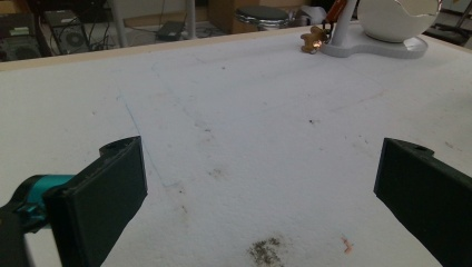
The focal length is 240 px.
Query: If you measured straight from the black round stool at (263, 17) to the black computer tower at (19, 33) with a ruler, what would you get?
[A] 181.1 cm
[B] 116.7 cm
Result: B
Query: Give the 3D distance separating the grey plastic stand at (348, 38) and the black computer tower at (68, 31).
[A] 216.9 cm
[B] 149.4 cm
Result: B
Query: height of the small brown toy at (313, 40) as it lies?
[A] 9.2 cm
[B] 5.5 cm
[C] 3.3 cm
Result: C
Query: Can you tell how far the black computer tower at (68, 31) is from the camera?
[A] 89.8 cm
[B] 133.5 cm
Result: B
